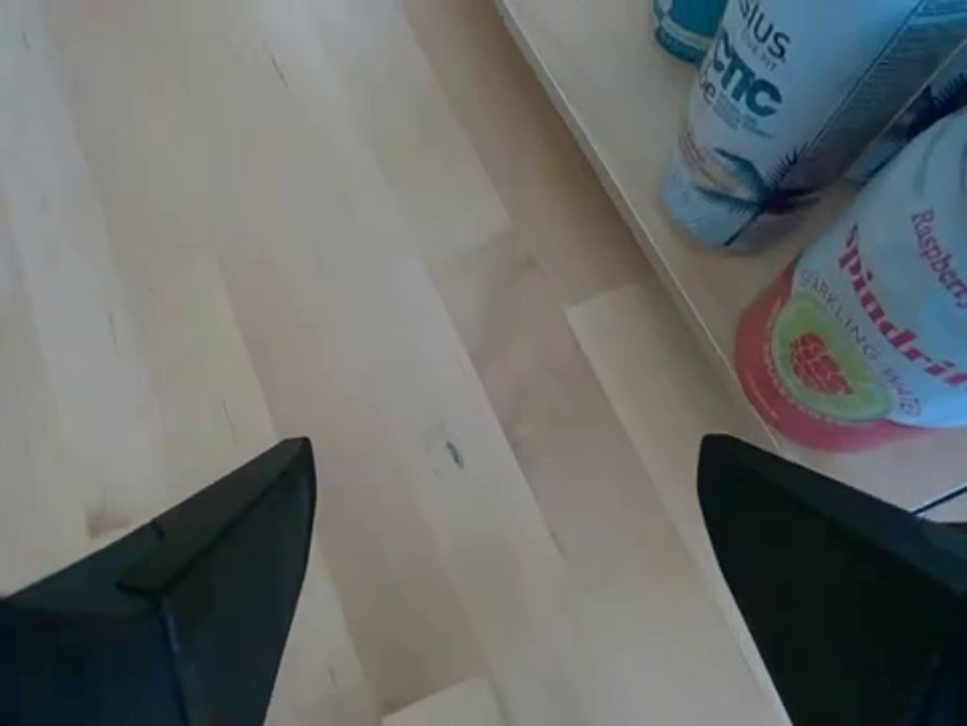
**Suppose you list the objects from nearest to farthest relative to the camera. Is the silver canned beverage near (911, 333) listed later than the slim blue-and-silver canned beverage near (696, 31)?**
no

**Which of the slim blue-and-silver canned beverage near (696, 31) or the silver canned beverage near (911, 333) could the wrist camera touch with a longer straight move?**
the slim blue-and-silver canned beverage

